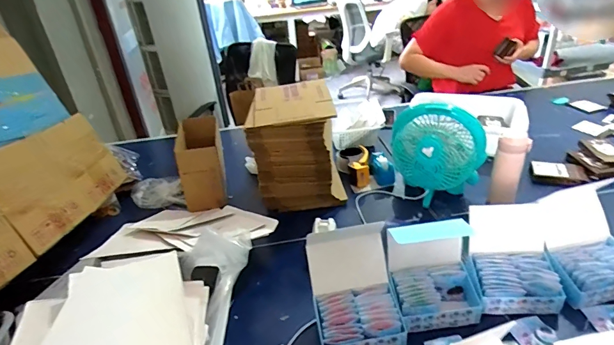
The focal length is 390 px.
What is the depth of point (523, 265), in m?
0.682
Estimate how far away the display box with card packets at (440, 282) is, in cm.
72.2
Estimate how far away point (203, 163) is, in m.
1.091
